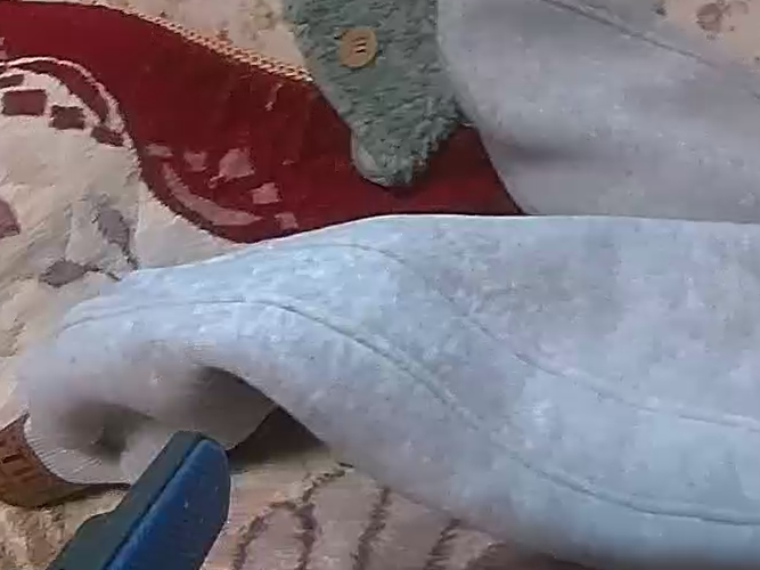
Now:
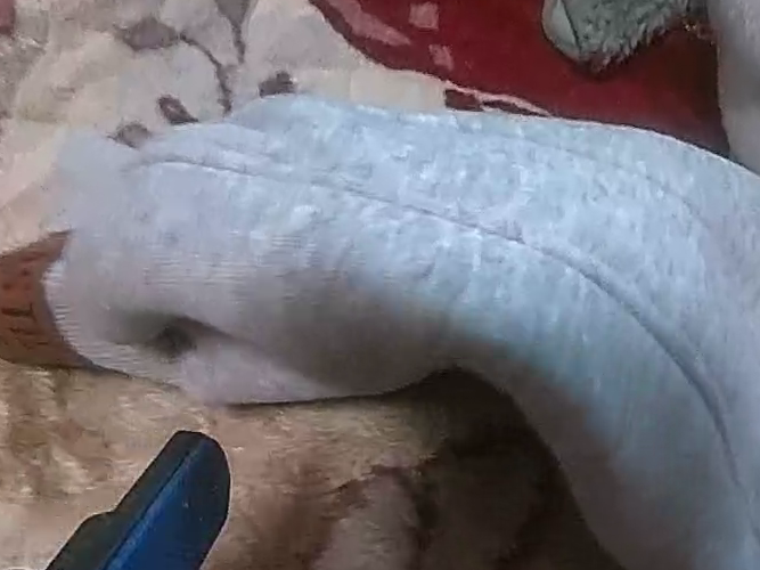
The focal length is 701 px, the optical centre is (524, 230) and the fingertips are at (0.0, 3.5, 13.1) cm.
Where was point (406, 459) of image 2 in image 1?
[293, 494]
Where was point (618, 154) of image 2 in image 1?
[335, 237]
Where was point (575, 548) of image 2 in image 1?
[412, 516]
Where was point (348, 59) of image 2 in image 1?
[215, 248]
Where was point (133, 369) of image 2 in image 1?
[96, 479]
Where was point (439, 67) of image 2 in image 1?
[287, 229]
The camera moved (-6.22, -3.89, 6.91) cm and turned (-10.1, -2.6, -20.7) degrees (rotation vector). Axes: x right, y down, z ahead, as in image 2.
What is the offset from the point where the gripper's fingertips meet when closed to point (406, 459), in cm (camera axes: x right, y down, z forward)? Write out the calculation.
In image 1: (293, 494)
Lens distortion: significant, but it mostly cancels in the depth
Without the rotation = (293, 494) rotated by (10.1, 2.6, 20.7) degrees = (283, 274)
Parallax in y = 274 − 459 = -185 px
Pixels from centre = 274 − 230 = 44 px
Depth = (focal length × move down − pixels from centre × move ahead) / parallax = (701 × (-3.89) − 44 × 6.91) / (-185) = (-2726.89 − 304.04) / (-185) = -3030.93 / (-185) = 16.4 cm
Right of the camera ≈ -2.9 cm
Down from the camera ≈ 5.6 cm
Offset = (right, down, depth) − fingertips = (-2.9, 5.6, 16.4) − (0.0, 3.5, 13.1) = (-2.9, 2.1, 3.3) cm
Between the fingers? no
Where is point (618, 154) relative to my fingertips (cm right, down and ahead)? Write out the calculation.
In image 1: (335, 237)
Lens distortion: small
Without the rotation = (335, 237) rotated by (10.1, 2.6, 20.7) degrees = (396, 53)
Parallax in x = 396 − 618 = -222 px
Pixels from centre = 396 − 524 = -128 px
Depth = (focal length × move right − pixels from centre × move ahead) / parallax = (701 × (-6.22) − (-128) × 6.91) / (-222) = (-4360.22 − (-884.48)) / (-222) = -3475.74 / (-222) = 15.7 cm
Right of the camera = (x − centre x) × depth / focal length = (618 − 524) × 15.7 / 701 = 2.1 cm
Down from the camera = (y − centre y) × depth / focal length = (154 − 230) × 15.7 / 701 = -1.7 cm
Offset = (right, down, depth) − fingertips = (2.1, -1.7, 15.7) − (0.0, 3.5, 13.1) = (2.1, -5.2, 2.6) cm
Between the fingers? no
